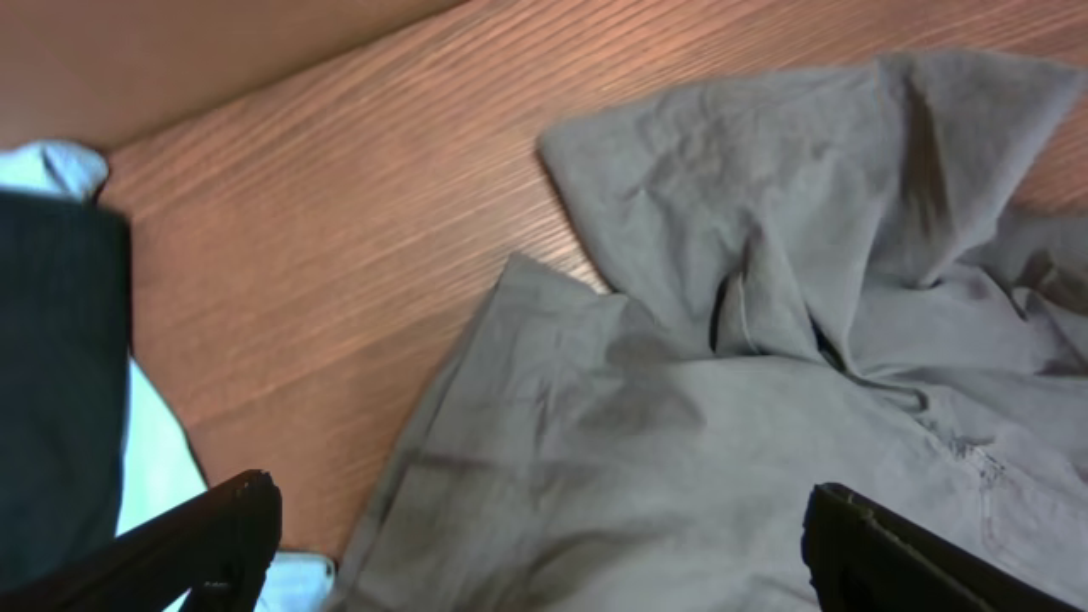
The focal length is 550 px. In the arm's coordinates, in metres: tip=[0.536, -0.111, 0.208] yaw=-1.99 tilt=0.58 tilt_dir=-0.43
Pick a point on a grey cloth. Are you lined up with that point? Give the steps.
Grey cloth: at (833, 337)
Going straight down, the gripper lands at: (539, 416)
Offset right in the image ≈ 0.165 m
Offset up in the image ≈ 0.045 m
Image right, in the arm's axes = (cos(yaw), sin(yaw)) = (cos(-1.99), sin(-1.99)) = (-0.407, -0.913)
Image up, in the arm's axes = (-sin(yaw), cos(yaw)) = (0.913, -0.407)
Move = offset right × image right + offset up × image up = 0.165 × (-0.407, -0.913) + 0.045 × (0.913, -0.407) = (-0.026, -0.169) m
New position = tip + move = (0.536, -0.111) + (-0.026, -0.169) = (0.510, -0.280) m
Distance to move = √((-0.026)² + (-0.169)²) = 0.171 m
Lined up (within 0.02 m)? 0.171 ≥ 0.02, so no
